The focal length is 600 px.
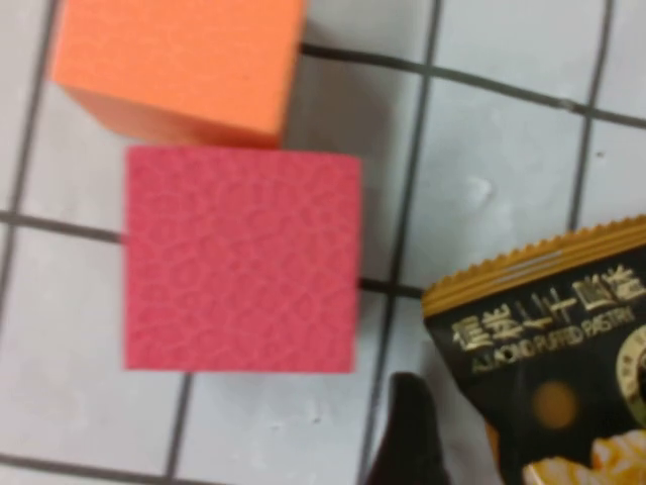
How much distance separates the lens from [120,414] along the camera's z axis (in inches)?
4.85

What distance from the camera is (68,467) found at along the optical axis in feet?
0.40

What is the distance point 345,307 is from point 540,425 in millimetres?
48

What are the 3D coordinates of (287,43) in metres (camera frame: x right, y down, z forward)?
(-0.004, -0.032, 0.094)

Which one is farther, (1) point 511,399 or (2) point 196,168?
(1) point 511,399

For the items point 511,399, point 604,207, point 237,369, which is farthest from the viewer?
point 604,207

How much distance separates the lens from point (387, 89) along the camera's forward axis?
131 millimetres

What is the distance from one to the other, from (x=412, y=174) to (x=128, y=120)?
0.194 ft

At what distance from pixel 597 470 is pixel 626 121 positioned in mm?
76

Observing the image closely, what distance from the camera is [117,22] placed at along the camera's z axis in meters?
0.09

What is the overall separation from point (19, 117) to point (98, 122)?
15 mm

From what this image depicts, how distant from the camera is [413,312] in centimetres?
13.1

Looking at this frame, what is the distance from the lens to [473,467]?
13.2 cm

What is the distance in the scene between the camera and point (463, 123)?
13.3 centimetres

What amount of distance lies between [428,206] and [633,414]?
0.06 meters

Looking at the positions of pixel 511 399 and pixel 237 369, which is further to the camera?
pixel 511 399

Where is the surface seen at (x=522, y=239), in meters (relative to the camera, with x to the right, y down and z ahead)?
(0.046, -0.002, 0.134)

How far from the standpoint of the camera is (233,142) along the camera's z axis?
0.340ft

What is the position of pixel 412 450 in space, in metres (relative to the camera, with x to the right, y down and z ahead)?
(0.014, 0.029, 0.088)

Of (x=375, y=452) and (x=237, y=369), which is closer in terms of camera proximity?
(x=237, y=369)

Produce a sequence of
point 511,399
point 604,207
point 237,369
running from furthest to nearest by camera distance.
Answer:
point 604,207 > point 511,399 > point 237,369

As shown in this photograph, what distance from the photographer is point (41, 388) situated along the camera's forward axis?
0.12 m
